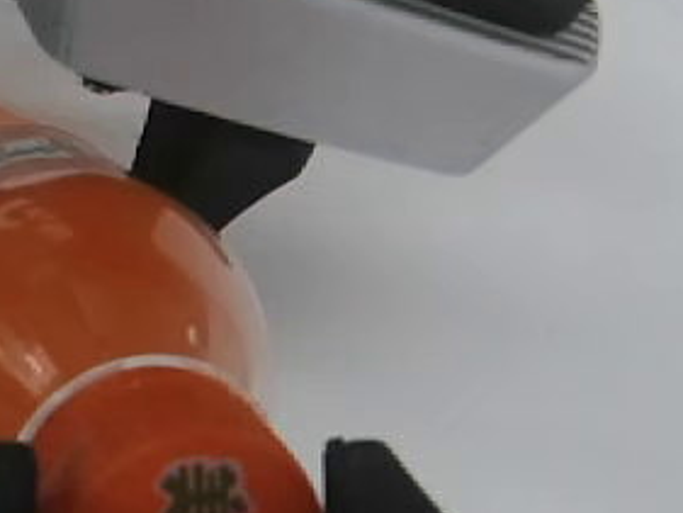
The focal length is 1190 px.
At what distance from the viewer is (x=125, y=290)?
0.146 meters

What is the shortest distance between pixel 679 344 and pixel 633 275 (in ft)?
0.103

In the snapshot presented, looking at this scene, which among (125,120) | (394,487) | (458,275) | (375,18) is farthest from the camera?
(458,275)

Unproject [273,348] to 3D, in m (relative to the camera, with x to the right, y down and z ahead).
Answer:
(-0.021, 0.028, 0.362)

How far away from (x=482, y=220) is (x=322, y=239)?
5.3cm

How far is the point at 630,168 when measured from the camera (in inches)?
15.64

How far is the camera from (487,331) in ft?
1.274

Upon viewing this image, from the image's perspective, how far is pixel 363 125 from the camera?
15.4cm

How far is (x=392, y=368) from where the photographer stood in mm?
378

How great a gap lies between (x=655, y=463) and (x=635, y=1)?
0.505ft

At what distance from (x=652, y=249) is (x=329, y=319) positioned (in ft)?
0.371

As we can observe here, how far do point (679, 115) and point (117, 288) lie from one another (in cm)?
29.2

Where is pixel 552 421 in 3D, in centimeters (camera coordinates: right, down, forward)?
(6.9, 5.5, 40.4)

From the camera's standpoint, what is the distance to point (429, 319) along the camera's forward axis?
0.380 m

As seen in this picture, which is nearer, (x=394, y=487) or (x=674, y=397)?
(x=394, y=487)

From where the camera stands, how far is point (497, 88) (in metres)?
0.152

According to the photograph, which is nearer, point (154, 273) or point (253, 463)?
point (253, 463)

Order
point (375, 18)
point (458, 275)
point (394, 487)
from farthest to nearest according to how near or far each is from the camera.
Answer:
1. point (458, 275)
2. point (375, 18)
3. point (394, 487)

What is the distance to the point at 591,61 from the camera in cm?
15.5

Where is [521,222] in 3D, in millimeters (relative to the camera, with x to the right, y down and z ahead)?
(56, -11, 386)

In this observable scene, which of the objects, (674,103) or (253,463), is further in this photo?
(674,103)

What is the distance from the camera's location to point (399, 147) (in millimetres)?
158

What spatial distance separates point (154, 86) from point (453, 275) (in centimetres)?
24.6
